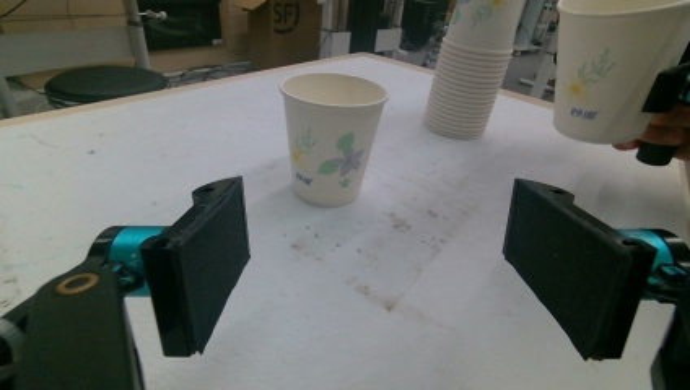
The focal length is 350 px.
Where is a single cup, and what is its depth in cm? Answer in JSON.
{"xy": [332, 137], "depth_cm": 22.4}
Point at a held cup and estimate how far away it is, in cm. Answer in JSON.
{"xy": [612, 69], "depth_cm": 20.1}
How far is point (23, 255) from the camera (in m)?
0.196
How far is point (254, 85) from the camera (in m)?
0.474
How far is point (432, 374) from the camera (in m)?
0.162
